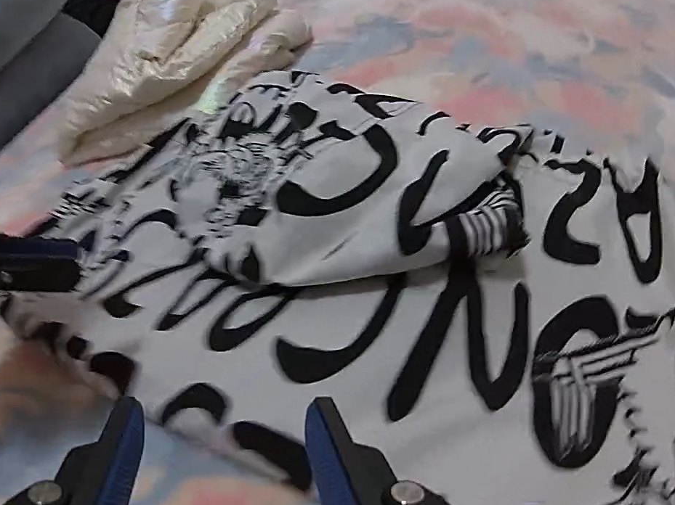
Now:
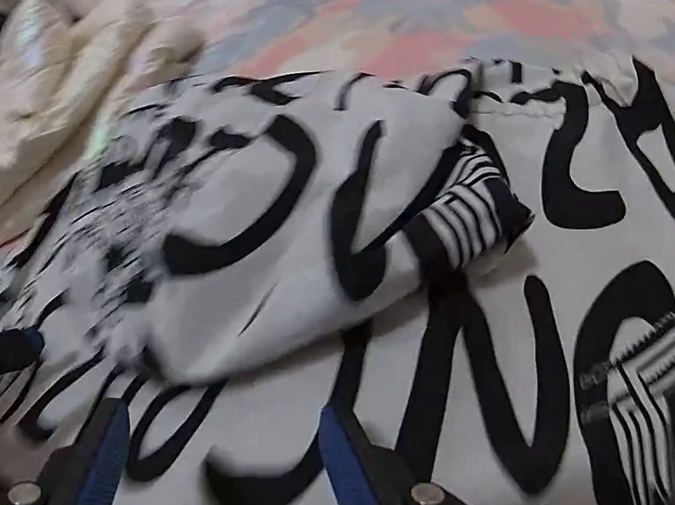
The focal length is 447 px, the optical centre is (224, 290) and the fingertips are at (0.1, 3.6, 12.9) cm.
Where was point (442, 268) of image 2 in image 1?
[462, 253]
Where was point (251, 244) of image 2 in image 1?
[342, 205]
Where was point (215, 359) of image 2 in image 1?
[298, 274]
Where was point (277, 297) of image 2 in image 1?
[355, 242]
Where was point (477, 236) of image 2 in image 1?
[489, 240]
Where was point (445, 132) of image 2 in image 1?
[487, 171]
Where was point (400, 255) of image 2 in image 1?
[439, 236]
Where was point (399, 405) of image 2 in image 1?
[414, 332]
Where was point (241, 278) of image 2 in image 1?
[331, 225]
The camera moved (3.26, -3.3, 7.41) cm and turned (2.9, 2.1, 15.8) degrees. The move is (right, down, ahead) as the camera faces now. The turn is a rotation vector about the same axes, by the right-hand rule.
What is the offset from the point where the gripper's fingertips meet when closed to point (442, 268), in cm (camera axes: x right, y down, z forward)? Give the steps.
Same point in image 1: (462, 253)
Lens distortion: too large to triangulate
Depth: about 14.5 cm
Right of the camera: about 7.8 cm
Down from the camera: about -0.8 cm
From the fingertips = (right, down, depth) - fingertips = (7.8, -0.8, 14.5) - (0.1, 3.6, 12.9) = (7.7, -4.4, 1.6) cm
Is that point where the fingertips would close? no
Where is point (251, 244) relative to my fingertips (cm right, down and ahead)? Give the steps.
Same point in image 1: (342, 205)
Lens distortion: too large to triangulate
Depth: about 17.9 cm
Right of the camera = (x - centre x) * depth / focal length = (251 - 224) * 17.9 / 447 = 1.1 cm
Down from the camera = (y - centre y) * depth / focal length = (244 - 290) * 17.9 / 447 = -1.8 cm
From the fingertips = (right, down, depth) - fingertips = (1.1, -1.8, 17.9) - (0.1, 3.6, 12.9) = (1.0, -5.4, 5.0) cm
Is that point where the fingertips would close? no
